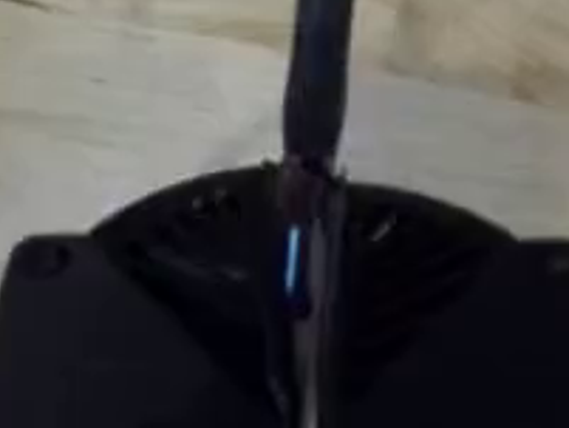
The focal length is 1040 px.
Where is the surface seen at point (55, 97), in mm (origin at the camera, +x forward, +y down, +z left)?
(362, -41, 80)

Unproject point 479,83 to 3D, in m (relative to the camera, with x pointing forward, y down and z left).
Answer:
(0.359, -0.046, -0.068)

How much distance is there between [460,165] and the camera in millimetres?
361

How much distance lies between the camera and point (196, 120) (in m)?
0.362

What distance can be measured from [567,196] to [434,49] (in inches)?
2.71

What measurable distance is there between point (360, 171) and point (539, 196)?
0.063m

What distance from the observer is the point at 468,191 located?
362 mm

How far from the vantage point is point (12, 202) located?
36.5 cm

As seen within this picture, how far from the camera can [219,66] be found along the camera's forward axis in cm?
36.1

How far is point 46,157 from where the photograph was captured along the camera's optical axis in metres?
0.364

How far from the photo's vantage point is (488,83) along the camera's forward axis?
359 millimetres

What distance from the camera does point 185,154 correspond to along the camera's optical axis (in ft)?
1.189

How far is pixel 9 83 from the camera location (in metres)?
0.362

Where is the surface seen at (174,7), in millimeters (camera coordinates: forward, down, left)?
(360, -73, 39)
